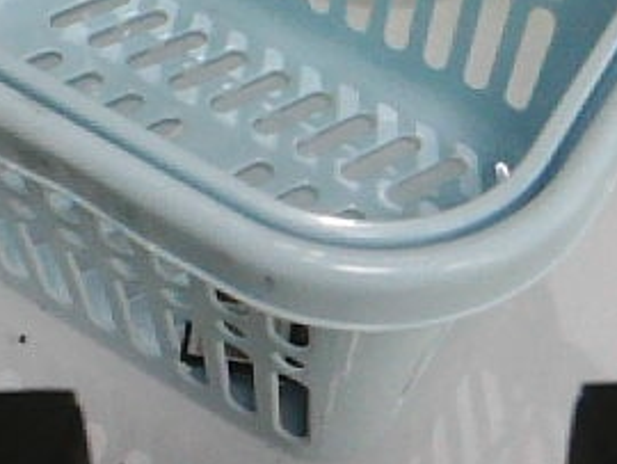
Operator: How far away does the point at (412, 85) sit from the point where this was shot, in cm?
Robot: 47.8
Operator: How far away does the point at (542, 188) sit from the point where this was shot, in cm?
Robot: 24.3
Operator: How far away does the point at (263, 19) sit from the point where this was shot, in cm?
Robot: 49.9
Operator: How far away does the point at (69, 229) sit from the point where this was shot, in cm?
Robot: 33.7
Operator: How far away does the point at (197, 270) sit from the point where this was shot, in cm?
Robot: 24.5
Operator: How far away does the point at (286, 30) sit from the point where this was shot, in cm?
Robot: 49.5
